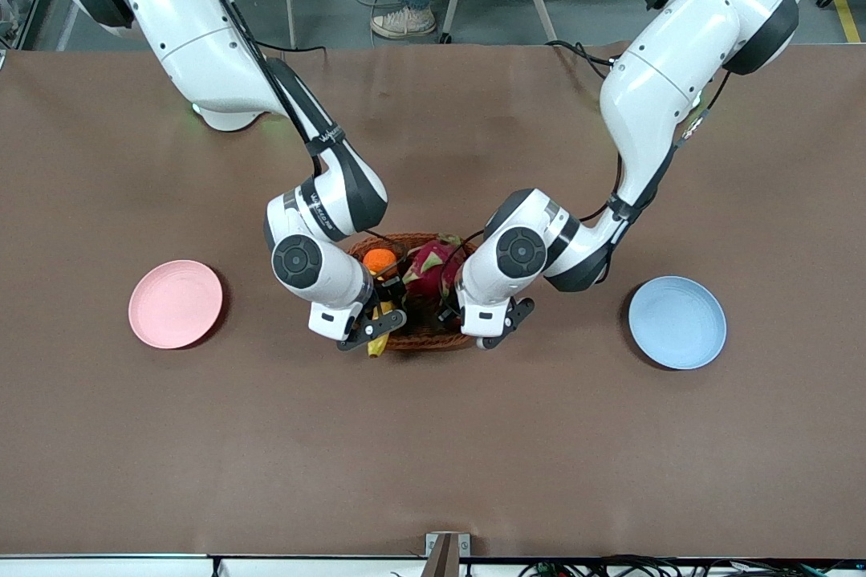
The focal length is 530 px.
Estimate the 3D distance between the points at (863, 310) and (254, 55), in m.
1.25
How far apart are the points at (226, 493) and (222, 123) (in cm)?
83.4
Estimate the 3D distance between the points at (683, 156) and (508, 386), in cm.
69.4
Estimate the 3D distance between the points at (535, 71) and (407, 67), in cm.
32.7
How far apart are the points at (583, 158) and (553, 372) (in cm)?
52.5
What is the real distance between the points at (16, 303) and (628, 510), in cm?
132.8
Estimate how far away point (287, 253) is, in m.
0.69
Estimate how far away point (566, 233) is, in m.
0.76
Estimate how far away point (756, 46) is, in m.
0.69
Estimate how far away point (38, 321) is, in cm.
112.7
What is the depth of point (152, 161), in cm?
126.6
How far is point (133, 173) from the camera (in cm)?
125.5
